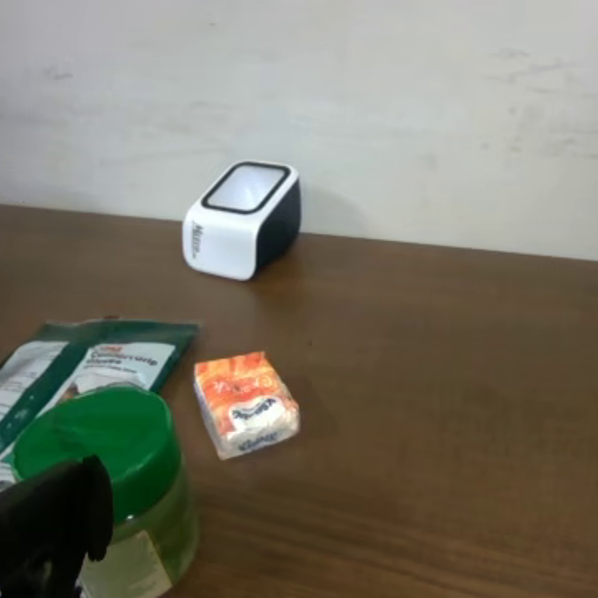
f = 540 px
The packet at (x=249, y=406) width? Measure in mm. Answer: 53
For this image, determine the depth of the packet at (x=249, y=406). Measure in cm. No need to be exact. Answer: 34
